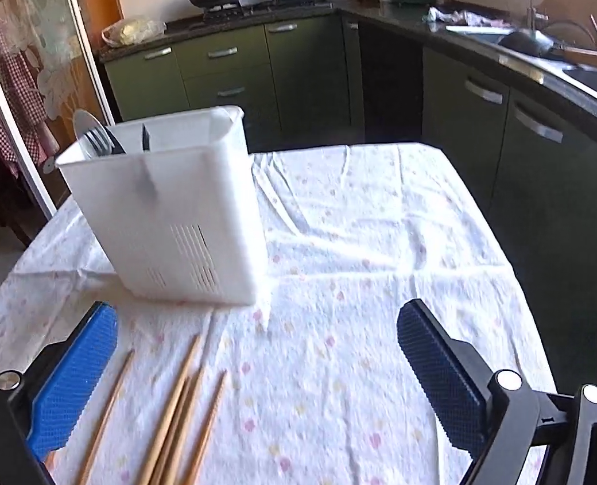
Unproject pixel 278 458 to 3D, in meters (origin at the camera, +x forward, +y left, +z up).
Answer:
(0.207, 0.009, -0.146)

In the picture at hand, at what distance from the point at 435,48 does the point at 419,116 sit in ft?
0.907

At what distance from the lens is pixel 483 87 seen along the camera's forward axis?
650mm

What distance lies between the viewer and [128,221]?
0.249 m

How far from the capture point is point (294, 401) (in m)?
0.239

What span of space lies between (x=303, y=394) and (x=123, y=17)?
2.454 metres

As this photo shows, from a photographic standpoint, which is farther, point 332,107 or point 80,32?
point 332,107

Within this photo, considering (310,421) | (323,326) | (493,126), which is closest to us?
(310,421)

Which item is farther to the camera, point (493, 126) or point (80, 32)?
point (80, 32)

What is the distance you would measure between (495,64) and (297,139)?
1515 millimetres

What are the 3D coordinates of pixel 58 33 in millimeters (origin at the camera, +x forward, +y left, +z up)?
(1094, 1041, 917)

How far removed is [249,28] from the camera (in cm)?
152.6

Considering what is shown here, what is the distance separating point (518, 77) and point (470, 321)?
52.2cm

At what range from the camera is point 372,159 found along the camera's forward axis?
1.559 ft

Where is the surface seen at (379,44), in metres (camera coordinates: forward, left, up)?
(1.183, -0.334, 0.745)

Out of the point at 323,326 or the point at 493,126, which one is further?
the point at 493,126

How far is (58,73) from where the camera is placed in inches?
44.39

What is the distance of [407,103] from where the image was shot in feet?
3.647

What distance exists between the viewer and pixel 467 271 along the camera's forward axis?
1.007ft

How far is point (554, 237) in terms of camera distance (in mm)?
533

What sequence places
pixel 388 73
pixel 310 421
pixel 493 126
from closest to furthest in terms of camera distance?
pixel 310 421, pixel 493 126, pixel 388 73

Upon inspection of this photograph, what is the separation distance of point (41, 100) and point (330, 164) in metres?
1.229

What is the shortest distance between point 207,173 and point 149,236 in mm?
84
